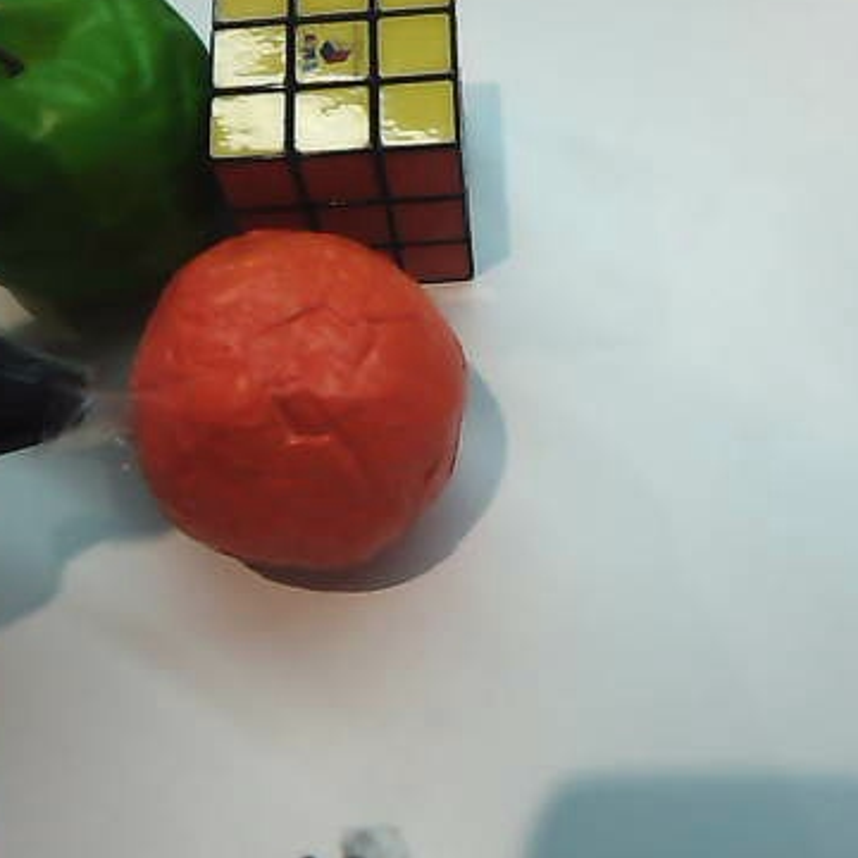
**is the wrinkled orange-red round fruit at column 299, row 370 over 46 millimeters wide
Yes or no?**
yes

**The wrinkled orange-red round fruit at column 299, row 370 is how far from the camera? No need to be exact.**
8 inches

